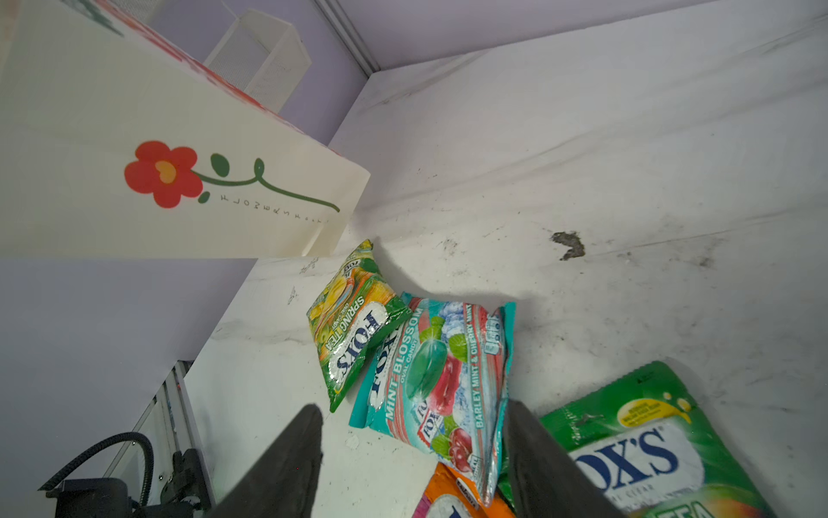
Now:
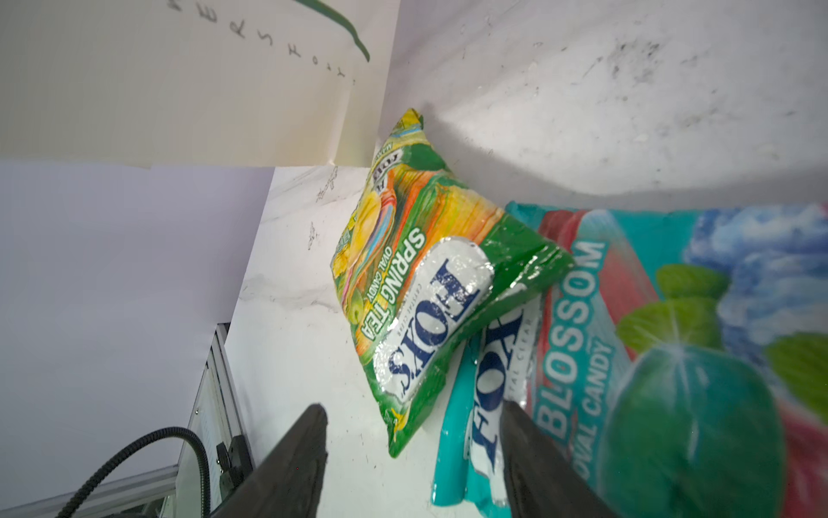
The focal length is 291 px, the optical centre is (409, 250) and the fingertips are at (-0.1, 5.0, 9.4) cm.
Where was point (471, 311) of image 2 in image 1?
[378, 332]
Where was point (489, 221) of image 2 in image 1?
[389, 297]
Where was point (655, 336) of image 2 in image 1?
[427, 336]
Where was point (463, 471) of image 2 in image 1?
[366, 411]
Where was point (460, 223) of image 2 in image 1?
[378, 296]
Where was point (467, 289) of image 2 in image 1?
[377, 323]
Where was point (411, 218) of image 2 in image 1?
[359, 292]
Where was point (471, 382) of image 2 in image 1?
[374, 365]
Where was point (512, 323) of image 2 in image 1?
[393, 338]
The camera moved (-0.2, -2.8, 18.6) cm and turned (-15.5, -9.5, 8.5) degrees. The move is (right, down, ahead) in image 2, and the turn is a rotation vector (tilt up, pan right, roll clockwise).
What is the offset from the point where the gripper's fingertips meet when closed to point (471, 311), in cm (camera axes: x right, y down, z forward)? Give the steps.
Same point in image 1: (378, 332)
Lens distortion: small, but non-square pixels can throw off triangulation
Depth ≈ 11.9 cm
Right of the camera ≈ 2.5 cm
Down from the camera ≈ 2.3 cm
Offset = (right, down, depth) − fingertips = (2.5, 2.3, 11.9) − (-0.1, 5.0, 9.4) = (2.6, -2.7, 2.5) cm
Would closing now pinch that exact spot? no
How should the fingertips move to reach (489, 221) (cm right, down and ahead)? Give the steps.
Same point in image 1: (389, 297)
Lens distortion: small
Corrected for the turn = (389, 297) rotated by (15.5, 9.5, -8.5) degrees = (439, 217)
Parallax in x = 439 − 489 = -50 px
Pixels from centre = 439 − 409 = 30 px
Depth = (focal length × move right − pixels from centre × move ahead) / parallax = (291 × (-0.2) − 30 × 18.6) / (-50) = (-58.2 − 558) / (-50) = -616.2 / (-50) = 12.3 cm
Right of the camera = (x − centre x) × depth / focal length = (489 − 409) × 12.3 / 291 = 3.4 cm
Down from the camera = (y − centre y) × depth / focal length = (221 − 250) × 12.3 / 291 = -1.2 cm
Offset = (right, down, depth) − fingertips = (3.4, -1.2, 12.3) − (-0.1, 5.0, 9.4) = (3.5, -6.2, 2.9) cm
Would closing now pinch that exact spot? no
